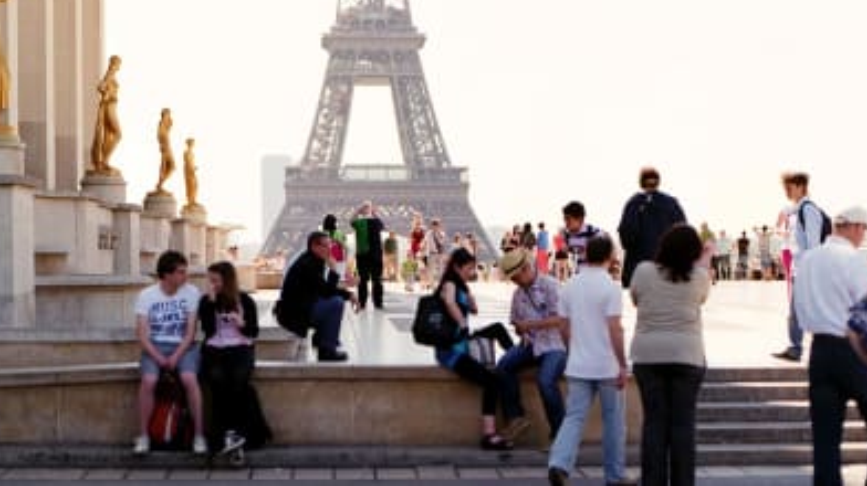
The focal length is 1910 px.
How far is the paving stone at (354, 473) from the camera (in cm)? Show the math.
Opposite edges: (332, 474), (375, 473)
Actual span ~ 32.5 cm
Span in the image = sqrt((375 - 332)**2 + (474 - 473)**2) = 43 px
Distance = focal length * actual span / span in the image = 1910 * 32.5 / 43 = 1443.6 cm
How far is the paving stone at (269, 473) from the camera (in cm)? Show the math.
Opposite edges: (250, 474), (291, 474)
Actual span ~ 31.1 cm
Span in the image = 291 - 250 = 41 px
Distance = focal length * actual span / span in the image = 1910 * 31.1 / 41 = 1448.8 cm
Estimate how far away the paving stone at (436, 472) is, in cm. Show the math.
Opposite edges: (417, 473), (455, 472)
Actual span ~ 28.7 cm
Span in the image = sqrt((455 - 417)**2 + (473 - 472)**2) = 38 px
Distance = focal length * actual span / span in the image = 1910 * 28.7 / 38 = 1442.6 cm
